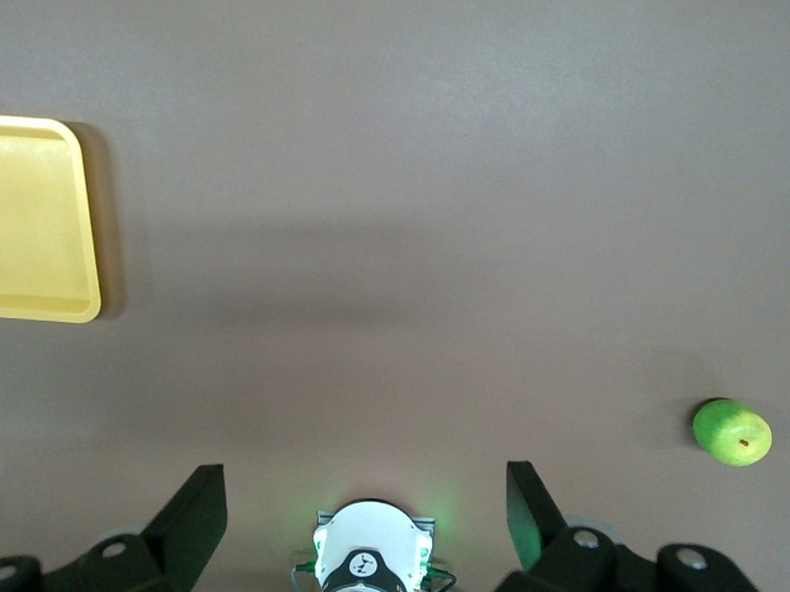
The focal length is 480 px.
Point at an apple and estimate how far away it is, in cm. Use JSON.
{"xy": [736, 437], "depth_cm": 60.2}
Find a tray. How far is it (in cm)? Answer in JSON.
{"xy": [47, 258], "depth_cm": 65.4}
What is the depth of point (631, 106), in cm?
55.2
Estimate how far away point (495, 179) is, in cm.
58.8
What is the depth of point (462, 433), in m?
0.698
